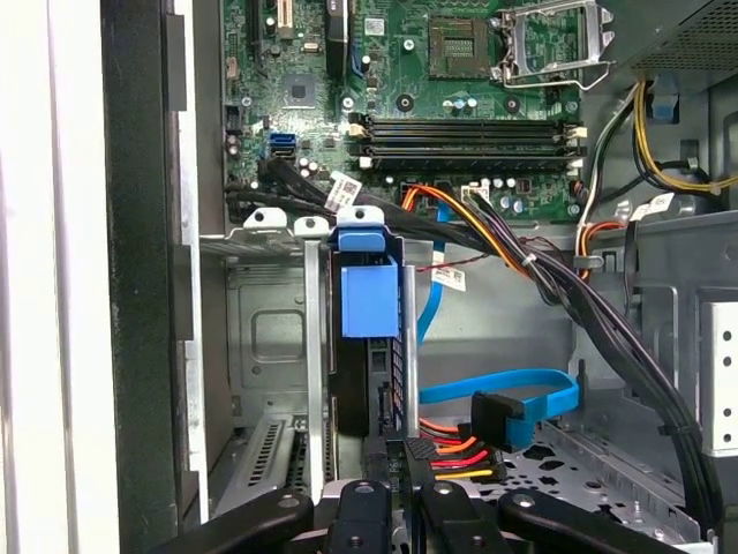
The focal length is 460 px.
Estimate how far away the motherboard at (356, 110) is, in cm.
31.7
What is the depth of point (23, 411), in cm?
31.0
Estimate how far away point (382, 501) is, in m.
0.100
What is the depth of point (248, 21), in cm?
29.8
